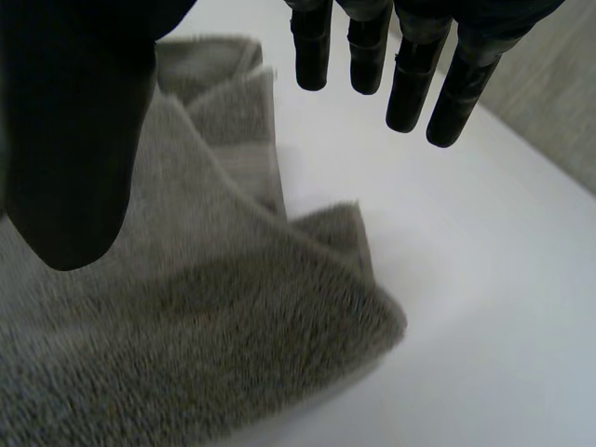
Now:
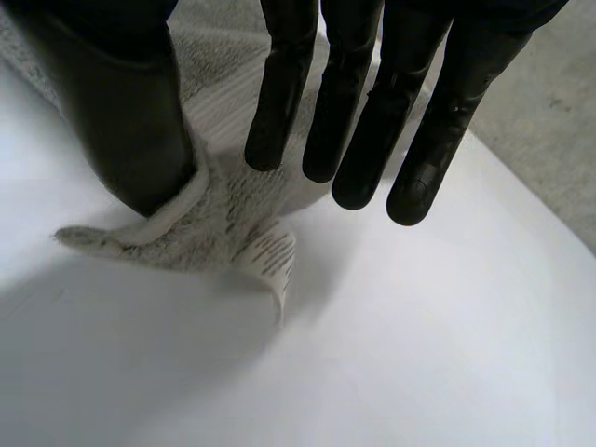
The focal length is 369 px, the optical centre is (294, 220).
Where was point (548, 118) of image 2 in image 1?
out of view
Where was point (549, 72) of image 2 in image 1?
out of view
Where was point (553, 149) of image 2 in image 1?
out of view
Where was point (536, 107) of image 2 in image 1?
out of view
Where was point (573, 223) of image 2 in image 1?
out of view
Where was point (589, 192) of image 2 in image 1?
out of view
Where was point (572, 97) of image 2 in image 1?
out of view
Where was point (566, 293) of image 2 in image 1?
out of view
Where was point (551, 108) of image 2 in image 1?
out of view
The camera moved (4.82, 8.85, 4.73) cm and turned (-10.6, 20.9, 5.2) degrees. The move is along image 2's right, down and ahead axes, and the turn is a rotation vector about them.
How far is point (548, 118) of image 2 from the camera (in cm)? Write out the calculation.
In image 1: out of view, so can't triangulate
Depth by eye ≈ 53.8 cm
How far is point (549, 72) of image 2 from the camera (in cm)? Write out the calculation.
In image 1: out of view, so can't triangulate
Depth by eye ≈ 51.5 cm
